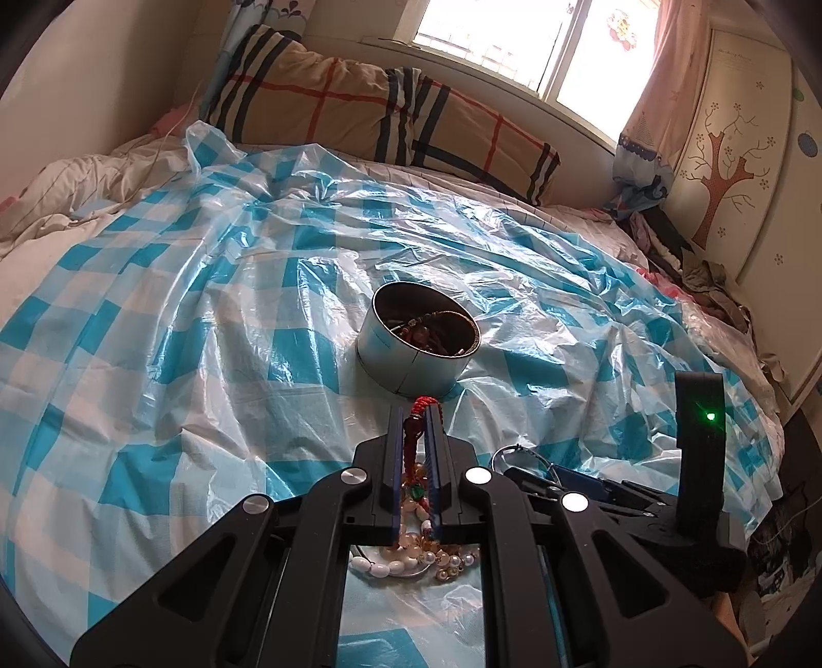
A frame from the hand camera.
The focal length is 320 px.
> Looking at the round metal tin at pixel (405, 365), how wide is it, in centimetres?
Approximately 8.7 centimetres.
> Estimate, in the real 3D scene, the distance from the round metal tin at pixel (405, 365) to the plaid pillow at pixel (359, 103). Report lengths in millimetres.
Roughly 842 millimetres.
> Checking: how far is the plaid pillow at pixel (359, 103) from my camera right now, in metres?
0.716 metres.
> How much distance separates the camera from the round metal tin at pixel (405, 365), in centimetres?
Close to 23.5 centimetres.
